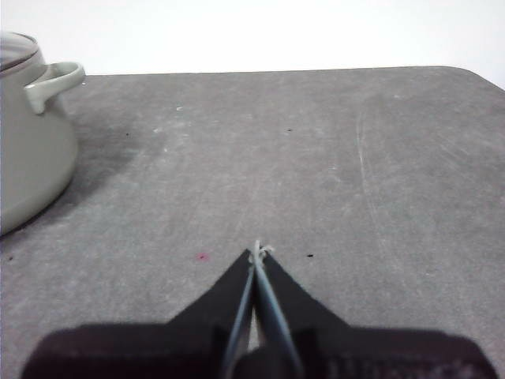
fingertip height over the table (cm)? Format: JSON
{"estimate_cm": 11.3}
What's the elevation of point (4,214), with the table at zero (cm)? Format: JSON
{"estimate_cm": 3.4}
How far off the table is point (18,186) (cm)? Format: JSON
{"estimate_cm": 4.9}
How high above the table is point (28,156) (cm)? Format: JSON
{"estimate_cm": 6.6}
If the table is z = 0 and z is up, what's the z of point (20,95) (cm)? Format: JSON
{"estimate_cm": 11.3}
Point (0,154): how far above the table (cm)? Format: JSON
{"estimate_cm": 7.9}
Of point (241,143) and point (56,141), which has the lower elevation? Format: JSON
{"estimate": "point (241,143)"}
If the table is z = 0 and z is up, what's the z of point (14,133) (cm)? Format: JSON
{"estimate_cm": 8.9}
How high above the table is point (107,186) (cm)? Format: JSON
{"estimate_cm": 0.0}
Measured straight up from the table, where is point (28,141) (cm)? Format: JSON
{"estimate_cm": 7.8}
